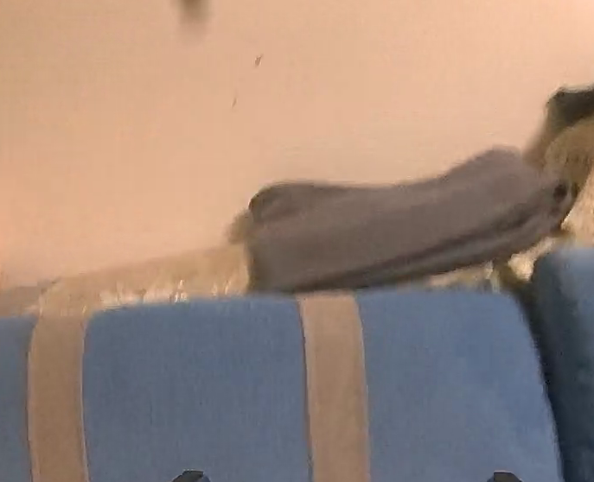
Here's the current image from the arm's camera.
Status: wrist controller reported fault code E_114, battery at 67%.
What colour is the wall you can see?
The wall is a peachy beige.
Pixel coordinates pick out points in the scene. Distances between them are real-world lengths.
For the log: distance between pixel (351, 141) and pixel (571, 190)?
0.277 m
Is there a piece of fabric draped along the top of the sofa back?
Yes, there is.
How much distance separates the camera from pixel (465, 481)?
0.431 m
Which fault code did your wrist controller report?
E_114
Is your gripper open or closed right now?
It looks open, with the two dark tips at the bottom edge set well apart.
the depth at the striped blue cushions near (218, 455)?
0.427 m
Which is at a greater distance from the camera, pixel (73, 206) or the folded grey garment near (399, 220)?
Pixel (73, 206)
